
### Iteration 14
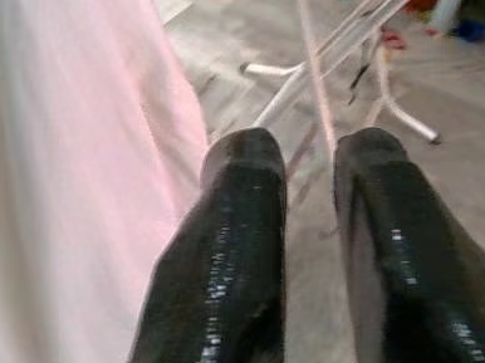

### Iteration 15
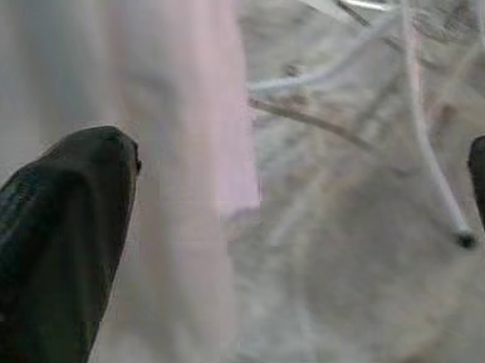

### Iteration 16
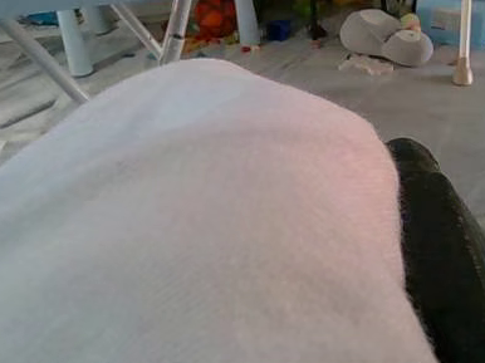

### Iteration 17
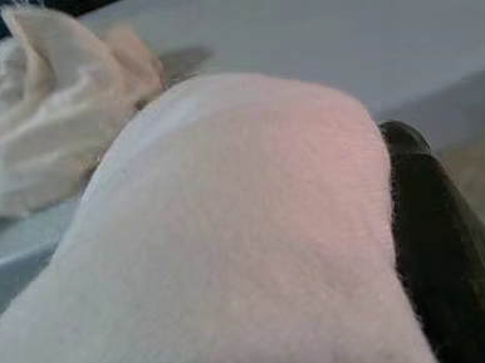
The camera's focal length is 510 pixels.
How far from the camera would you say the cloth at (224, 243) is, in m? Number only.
0.077

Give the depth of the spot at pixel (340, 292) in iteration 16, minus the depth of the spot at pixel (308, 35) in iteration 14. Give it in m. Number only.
-0.792

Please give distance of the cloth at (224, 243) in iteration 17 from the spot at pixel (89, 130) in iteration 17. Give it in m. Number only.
0.333

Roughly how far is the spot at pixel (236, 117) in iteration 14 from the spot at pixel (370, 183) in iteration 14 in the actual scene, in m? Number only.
1.283

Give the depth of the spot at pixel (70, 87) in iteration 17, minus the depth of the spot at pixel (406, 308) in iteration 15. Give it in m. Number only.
-0.511

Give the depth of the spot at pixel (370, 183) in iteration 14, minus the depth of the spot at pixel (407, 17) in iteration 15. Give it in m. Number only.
-0.770

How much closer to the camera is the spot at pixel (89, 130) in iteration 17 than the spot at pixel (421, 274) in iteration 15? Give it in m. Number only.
0.564

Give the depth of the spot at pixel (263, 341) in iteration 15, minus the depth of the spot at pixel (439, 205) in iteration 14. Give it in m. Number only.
0.814

